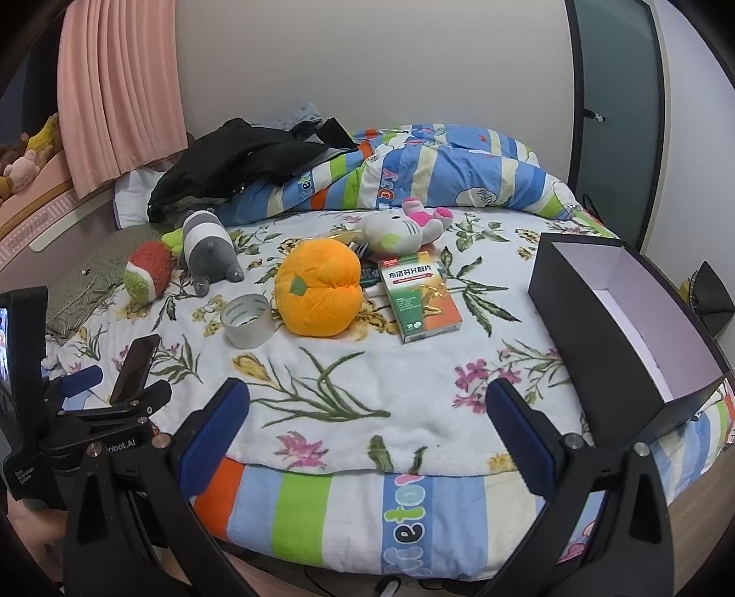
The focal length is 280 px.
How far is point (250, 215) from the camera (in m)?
0.801
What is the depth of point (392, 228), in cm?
45.4
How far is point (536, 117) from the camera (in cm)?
105.5
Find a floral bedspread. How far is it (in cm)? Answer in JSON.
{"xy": [361, 398], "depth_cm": 31.6}
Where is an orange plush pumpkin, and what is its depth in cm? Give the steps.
Position in the image: (317, 280)
Edge pixels: (316, 238), (320, 336)
Apparent size = sqrt((320 - 316)^2 + (336 - 238)^2) = 98 px
True size ≈ 14.1 cm
Distance = focal length * true size / apparent size = 280 * 14.1 / 98 = 40.3 cm
